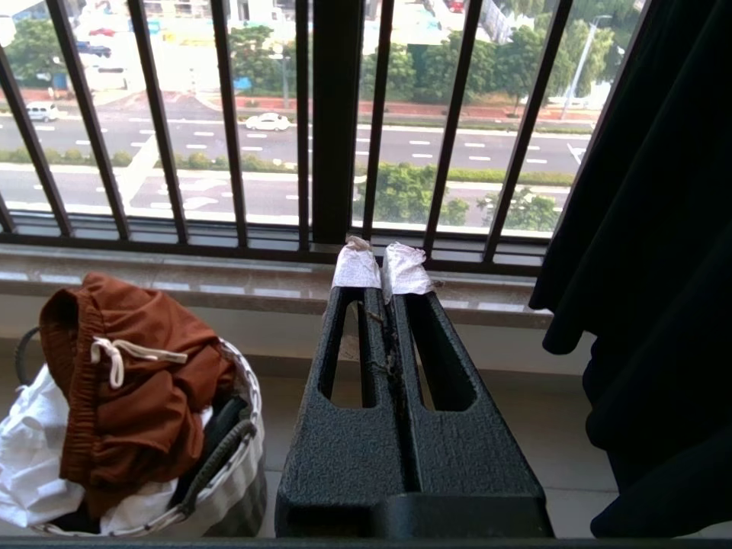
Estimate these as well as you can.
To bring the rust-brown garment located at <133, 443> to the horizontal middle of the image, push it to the right.
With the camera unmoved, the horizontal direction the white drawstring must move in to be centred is right.
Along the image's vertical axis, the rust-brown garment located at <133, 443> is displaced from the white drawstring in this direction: down.
